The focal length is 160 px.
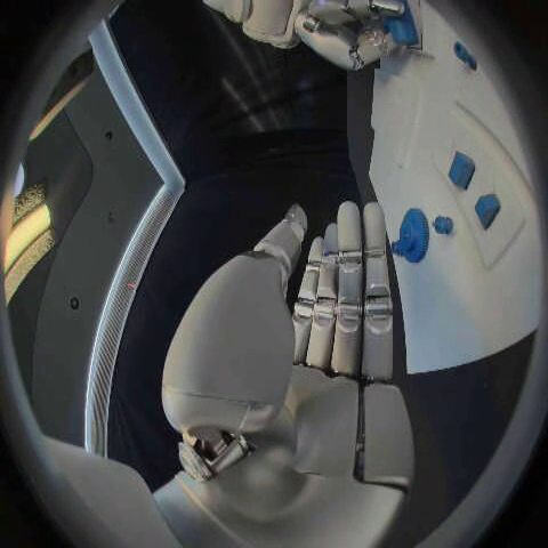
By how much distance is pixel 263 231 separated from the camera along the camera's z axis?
2.650 feet

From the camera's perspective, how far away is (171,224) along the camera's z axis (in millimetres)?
1153

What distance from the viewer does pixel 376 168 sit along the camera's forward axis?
285 millimetres

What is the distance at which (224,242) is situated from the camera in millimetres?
861

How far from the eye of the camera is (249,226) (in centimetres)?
85.1

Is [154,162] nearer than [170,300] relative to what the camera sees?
No

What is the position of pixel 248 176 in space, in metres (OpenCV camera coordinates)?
(-0.209, -0.586, 1.065)

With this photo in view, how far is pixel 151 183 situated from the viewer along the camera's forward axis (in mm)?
1124

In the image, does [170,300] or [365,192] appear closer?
[365,192]

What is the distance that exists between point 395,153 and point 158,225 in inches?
62.60

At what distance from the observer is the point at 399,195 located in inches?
7.87

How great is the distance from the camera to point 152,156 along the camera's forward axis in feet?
3.525

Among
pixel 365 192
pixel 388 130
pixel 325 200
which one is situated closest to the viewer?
pixel 388 130

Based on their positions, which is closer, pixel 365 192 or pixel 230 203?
pixel 365 192

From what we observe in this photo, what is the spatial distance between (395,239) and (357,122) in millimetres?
341

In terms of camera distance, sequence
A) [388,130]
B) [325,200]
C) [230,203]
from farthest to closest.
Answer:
[230,203] > [325,200] > [388,130]

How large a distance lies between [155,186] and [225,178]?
76.2 centimetres

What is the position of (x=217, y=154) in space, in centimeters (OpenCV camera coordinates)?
(-49.5, -80.5, 110.7)

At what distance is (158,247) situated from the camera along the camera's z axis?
1.092 meters

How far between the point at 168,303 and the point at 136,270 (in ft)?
1.756

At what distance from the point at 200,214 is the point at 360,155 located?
1078mm

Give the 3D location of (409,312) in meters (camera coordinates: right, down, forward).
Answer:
(0.208, 0.048, 0.184)

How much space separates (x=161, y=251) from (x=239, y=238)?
750mm
